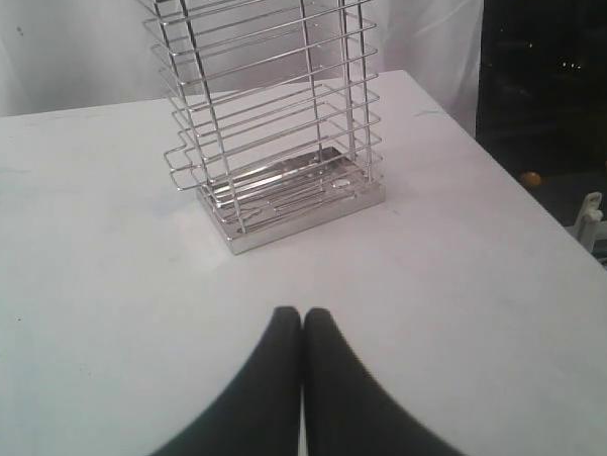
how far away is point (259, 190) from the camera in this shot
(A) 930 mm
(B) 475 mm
B
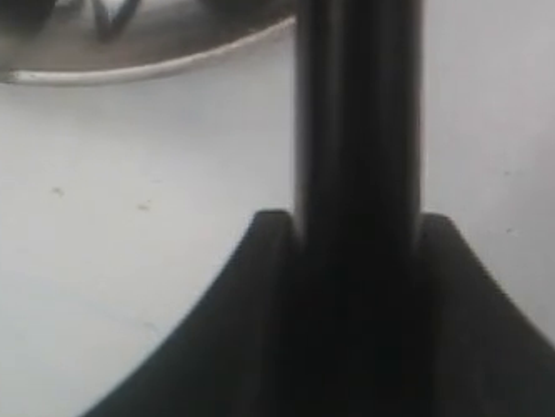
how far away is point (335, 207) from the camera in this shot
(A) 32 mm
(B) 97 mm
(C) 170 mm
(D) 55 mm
B
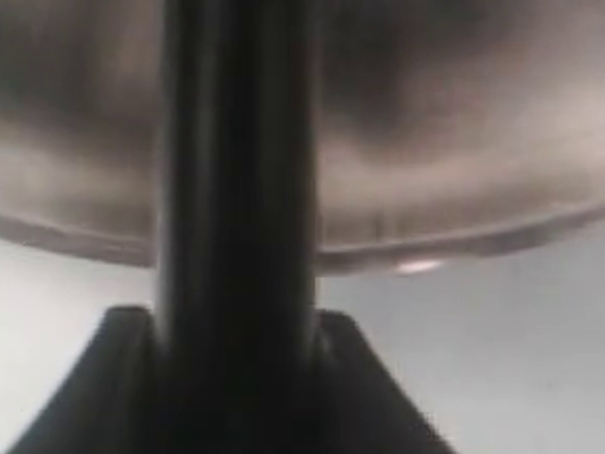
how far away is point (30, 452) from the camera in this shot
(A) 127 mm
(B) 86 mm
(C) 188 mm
B
